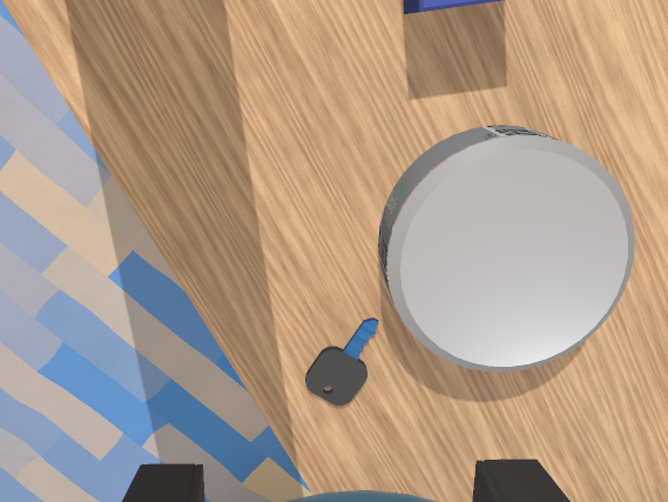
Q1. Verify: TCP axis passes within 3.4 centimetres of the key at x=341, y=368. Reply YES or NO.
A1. NO.

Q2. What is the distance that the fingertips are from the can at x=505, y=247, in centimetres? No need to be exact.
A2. The fingertips are 14 centimetres from the can at x=505, y=247.

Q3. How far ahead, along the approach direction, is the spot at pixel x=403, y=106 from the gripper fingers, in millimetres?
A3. 159 millimetres.

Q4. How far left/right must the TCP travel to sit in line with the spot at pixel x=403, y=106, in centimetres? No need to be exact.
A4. About 3 centimetres to the right.

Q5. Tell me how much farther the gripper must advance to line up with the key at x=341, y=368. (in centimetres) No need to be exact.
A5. 16 centimetres or so.

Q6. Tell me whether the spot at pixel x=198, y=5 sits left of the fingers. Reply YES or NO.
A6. YES.

